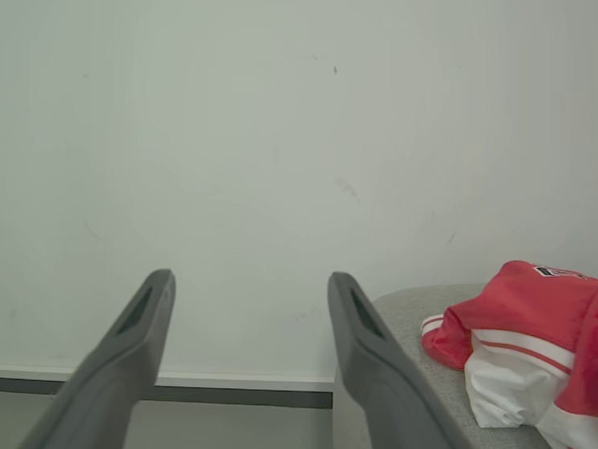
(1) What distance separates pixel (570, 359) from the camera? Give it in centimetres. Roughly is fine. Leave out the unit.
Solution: 25
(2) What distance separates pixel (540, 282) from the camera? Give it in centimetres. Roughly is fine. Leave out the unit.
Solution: 31
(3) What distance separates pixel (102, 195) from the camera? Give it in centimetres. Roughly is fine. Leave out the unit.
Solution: 61
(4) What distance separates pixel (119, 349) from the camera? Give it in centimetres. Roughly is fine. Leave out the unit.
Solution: 7
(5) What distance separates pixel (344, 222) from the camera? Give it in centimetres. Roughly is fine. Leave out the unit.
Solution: 62
